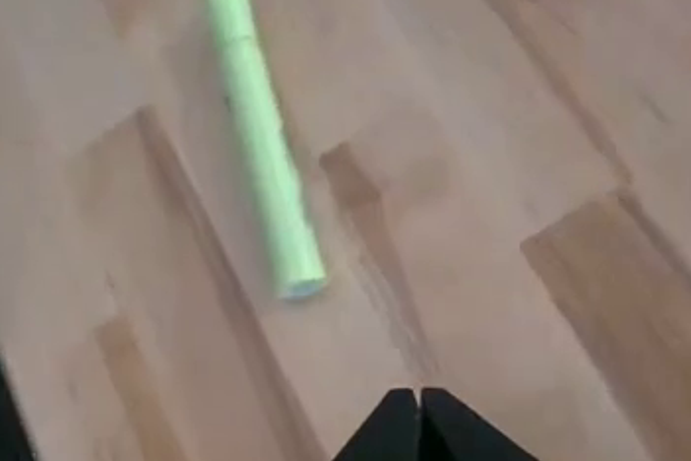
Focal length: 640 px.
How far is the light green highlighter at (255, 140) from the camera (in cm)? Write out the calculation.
Physical size ≈ 1.6 cm
Opposite edges: (238, 145), (284, 133)
Size in the image = √((284 - 238)² + (145 - 133)²) = 48 px
Distance = focal length × physical size / size in the image = 640 × 1.6 / 48 = 21.3 cm
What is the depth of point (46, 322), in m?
0.234
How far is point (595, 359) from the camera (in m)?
0.197
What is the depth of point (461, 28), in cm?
22.6
